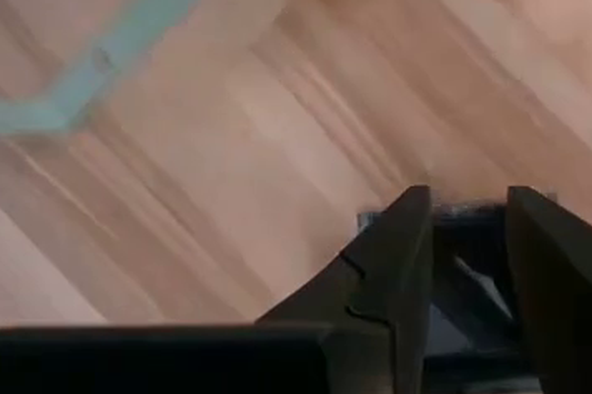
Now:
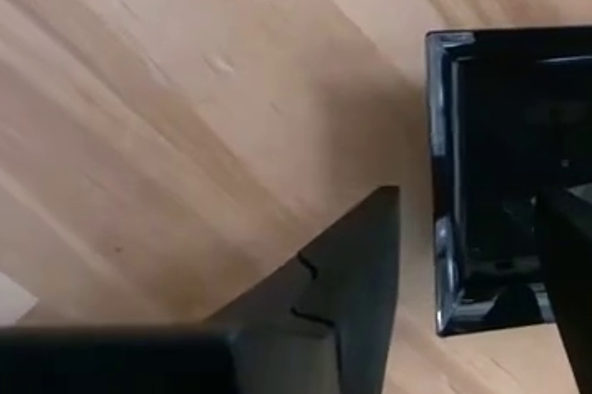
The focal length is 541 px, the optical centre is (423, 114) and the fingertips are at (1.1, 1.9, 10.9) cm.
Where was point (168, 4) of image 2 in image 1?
[229, 191]
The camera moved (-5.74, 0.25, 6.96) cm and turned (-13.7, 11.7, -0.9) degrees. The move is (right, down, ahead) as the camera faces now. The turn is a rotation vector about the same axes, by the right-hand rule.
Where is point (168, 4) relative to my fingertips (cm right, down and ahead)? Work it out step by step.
In image 1: (229, 191)
Lens distortion: small
Corrected for the turn = (229, 191) rotated by (13.7, -11.7, 0.9) degrees = (93, 57)
Disparity in x = 93 - 168 = -75 px
Pixels from centre = 93 - 423 = -330 px
Depth = (focal length * move right - pixels from centre * move ahead) / disparity = (541 * (-5.74) - (-330) * 6.96) / (-75) = (-3105.34 - (-2296.8)) / (-75) = -808.54 / (-75) = 10.8 cm
Right of the camera = (x - centre x) * depth / focal length = (168 - 423) * 10.8 / 541 = -5.1 cm
Down from the camera = (y - centre y) * depth / focal length = (4 - 114) * 10.8 / 541 = -2.2 cm
From the fingertips = (right, down, depth) - fingertips = (-5.1, -2.2, 10.8) - (1.1, 1.9, 10.9) = (-6.2, -4.1, -0.1) cm
Between the fingers? no
